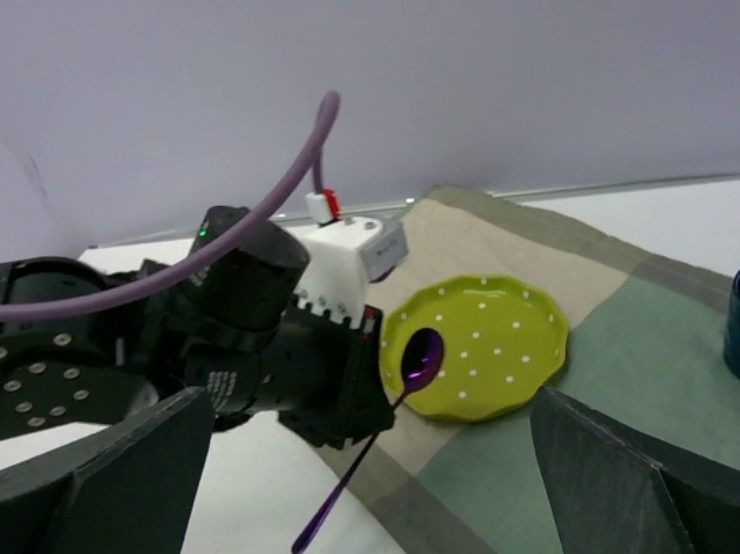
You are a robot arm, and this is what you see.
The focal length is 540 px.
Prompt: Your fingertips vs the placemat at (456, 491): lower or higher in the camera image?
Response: higher

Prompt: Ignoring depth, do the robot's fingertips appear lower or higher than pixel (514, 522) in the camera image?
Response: higher

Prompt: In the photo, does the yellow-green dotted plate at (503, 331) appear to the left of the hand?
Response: no

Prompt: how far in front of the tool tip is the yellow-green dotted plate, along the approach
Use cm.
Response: 27.5 cm

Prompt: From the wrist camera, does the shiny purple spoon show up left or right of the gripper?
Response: right

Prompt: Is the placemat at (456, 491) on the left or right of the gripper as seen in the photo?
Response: right

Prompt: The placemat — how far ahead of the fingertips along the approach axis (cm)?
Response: 10.7 cm

